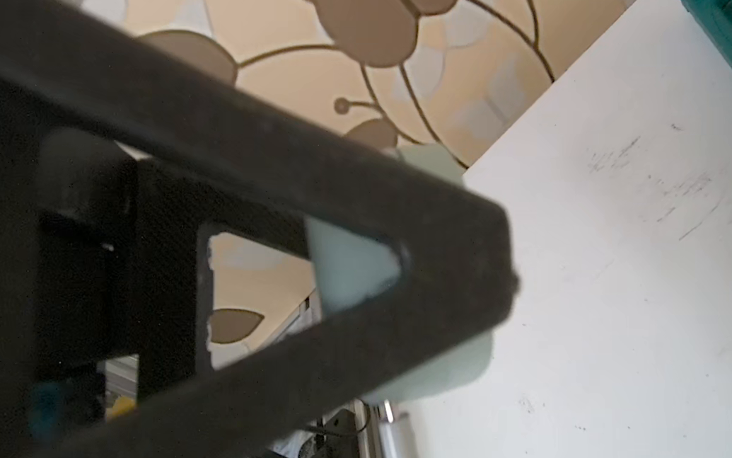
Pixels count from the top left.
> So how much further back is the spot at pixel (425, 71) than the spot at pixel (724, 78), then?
20 cm.
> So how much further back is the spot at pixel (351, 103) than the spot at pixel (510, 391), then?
20 cm.
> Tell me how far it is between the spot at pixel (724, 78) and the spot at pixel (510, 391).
25 cm.
